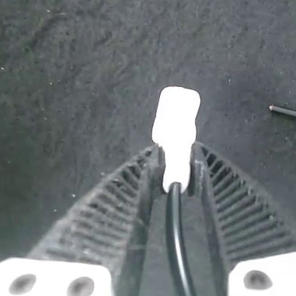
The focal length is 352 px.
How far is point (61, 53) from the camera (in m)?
0.181
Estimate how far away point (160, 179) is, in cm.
12.2
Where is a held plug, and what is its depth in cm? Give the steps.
Location: (175, 117)
Edges: (151, 136), (194, 141)
Apparent size = sqrt((194 - 151)^2 + (141 - 136)^2) = 43 px
Physical size: about 1.7 cm
Distance = focal length * physical size / apparent size = 352 * 1.7 / 43 = 13.9 cm
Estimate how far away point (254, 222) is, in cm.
9.2
